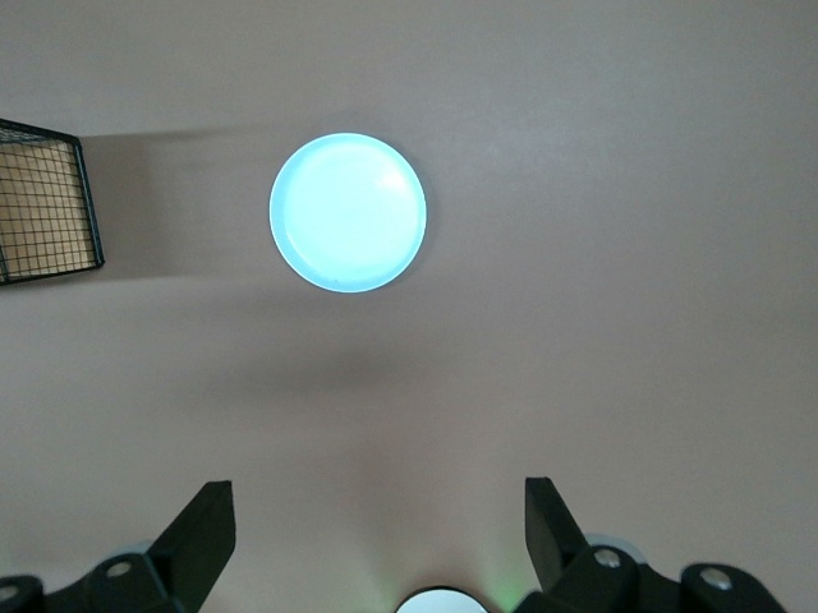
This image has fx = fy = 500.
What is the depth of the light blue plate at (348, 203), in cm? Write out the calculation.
Physical size ≈ 18.5 cm
Edge pixels: (348, 134), (348, 291)
Apparent size = 291 − 134 = 157 px
Depth = focal length × physical size ÷ apparent size = 500 × 18.5 ÷ 157 = 58.9 cm
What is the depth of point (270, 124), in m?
0.579
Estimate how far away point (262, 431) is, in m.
0.660
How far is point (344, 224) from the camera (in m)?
0.599
